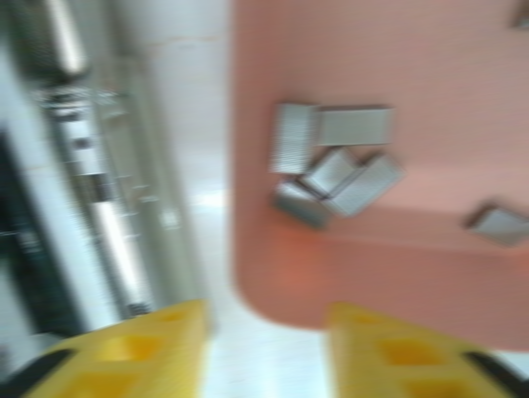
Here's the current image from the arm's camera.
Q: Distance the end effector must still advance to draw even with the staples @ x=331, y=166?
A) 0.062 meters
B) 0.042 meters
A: B
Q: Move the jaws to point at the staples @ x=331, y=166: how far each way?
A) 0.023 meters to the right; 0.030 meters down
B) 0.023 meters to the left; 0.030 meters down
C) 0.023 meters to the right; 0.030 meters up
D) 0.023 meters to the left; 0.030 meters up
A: C
